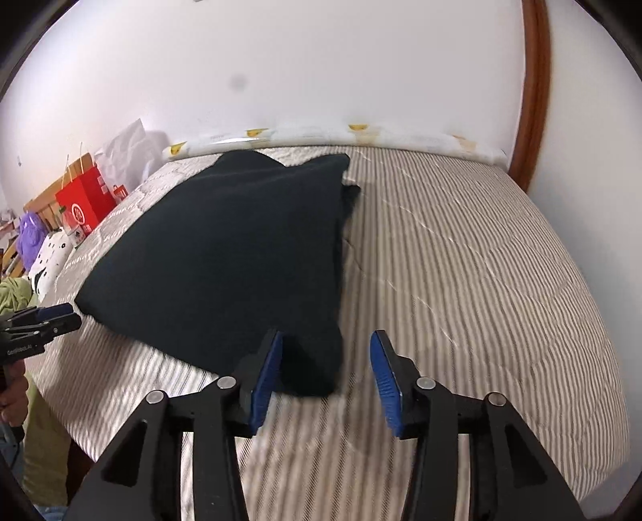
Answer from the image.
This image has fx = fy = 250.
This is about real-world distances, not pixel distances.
The direct distance between the spot at pixel [399, 101] and the spot at pixel [424, 137] works out to 103mm.
Of the spot at pixel [400, 171] and the spot at pixel [376, 353], the one sitting further away is the spot at pixel [400, 171].
From the look of it, the spot at pixel [250, 193] is 230mm from the camera.
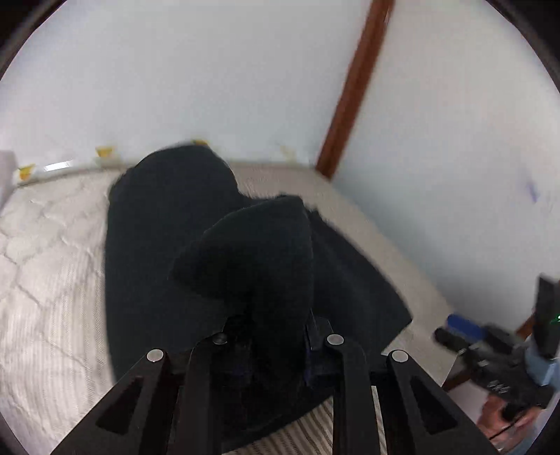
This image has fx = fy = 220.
The direct distance between the spot at pixel [423, 270] and the spot at pixel [385, 270] works out to 289mm.
Of the spot at pixel [246, 357] and the spot at pixel [143, 122], the one sitting further away is the spot at pixel [143, 122].
From the look of it, the spot at pixel [385, 270] is 346mm from the camera.
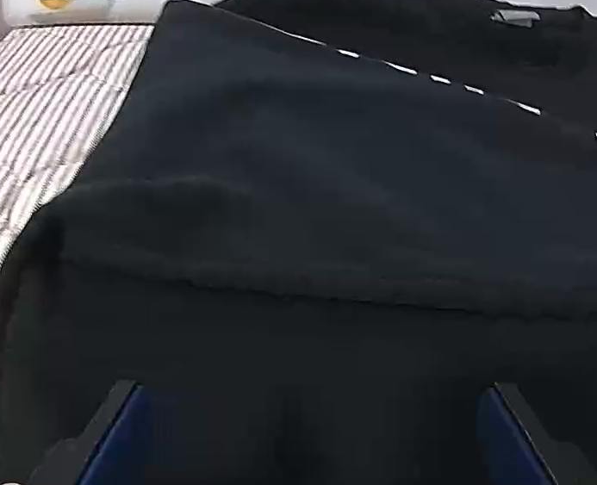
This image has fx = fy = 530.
The direct distance between the spot at pixel [150, 48] and the spot at pixel [531, 386] works out to 307mm.
Of the spot at pixel [44, 134] and the spot at pixel [531, 386], the one sitting further away is the spot at pixel [44, 134].
From the look of it, the spot at pixel [362, 444] is 178mm from the camera.
